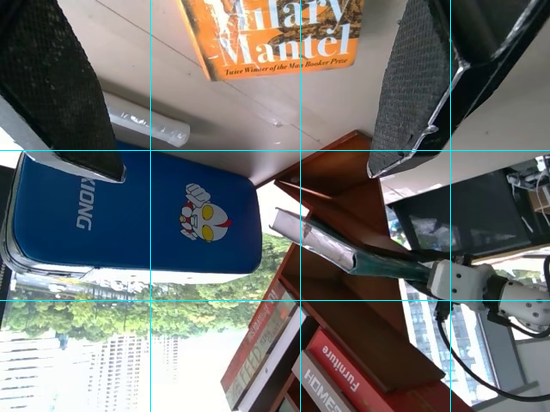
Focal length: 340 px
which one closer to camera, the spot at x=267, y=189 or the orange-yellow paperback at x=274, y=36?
the orange-yellow paperback at x=274, y=36
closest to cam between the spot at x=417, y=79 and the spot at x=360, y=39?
the spot at x=417, y=79
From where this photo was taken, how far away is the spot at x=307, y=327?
46.0cm
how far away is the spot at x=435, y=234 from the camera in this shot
109.9cm
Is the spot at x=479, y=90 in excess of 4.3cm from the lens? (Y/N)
Y
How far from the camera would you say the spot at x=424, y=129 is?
6.8cm
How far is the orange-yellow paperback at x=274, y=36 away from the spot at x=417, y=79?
25.2cm
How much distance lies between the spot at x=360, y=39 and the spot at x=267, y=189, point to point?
33.9cm
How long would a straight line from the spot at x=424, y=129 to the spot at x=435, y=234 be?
114.1cm
